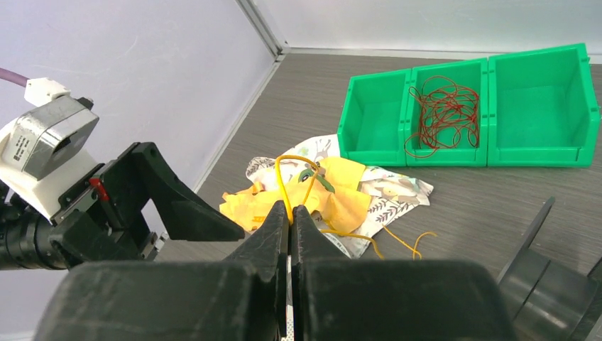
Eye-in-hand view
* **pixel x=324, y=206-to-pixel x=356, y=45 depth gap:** 11in.
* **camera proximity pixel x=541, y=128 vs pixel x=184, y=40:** Pixel x=541, y=128.
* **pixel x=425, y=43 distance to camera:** 27in.
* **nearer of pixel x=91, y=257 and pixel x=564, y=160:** Pixel x=91, y=257.
